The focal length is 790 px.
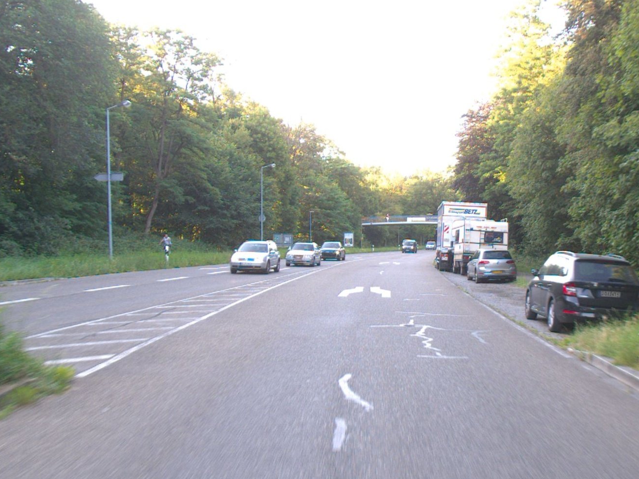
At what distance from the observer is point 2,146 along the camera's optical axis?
37379mm

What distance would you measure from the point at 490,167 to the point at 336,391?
161ft

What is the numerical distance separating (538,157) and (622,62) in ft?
55.8

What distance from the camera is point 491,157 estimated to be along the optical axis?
56.3m

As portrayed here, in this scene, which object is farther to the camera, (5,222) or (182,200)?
(182,200)

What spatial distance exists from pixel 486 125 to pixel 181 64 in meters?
24.1

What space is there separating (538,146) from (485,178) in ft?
70.1

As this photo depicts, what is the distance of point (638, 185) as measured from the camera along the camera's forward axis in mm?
27048

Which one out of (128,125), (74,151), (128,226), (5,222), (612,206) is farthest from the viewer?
(128,226)

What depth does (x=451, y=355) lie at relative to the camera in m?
10.7

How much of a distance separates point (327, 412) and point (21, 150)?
34.3 m

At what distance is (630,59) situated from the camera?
21.3 meters

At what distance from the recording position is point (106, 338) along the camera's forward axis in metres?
12.5

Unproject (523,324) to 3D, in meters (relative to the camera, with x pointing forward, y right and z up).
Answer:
(15.21, 4.00, -1.59)

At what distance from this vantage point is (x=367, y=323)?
1496 centimetres

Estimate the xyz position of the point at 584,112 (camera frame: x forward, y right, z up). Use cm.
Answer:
(2683, 920, 424)

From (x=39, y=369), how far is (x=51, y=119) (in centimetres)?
3571

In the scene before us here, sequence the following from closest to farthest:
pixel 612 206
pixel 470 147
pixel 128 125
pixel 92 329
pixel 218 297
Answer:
1. pixel 92 329
2. pixel 218 297
3. pixel 612 206
4. pixel 128 125
5. pixel 470 147

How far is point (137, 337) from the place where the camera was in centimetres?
1266

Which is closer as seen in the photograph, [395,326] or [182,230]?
[395,326]

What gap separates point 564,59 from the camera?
3033 cm

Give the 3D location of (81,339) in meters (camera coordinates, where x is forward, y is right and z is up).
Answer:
(12.56, -3.66, -1.47)

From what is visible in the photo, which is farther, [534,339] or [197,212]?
[197,212]
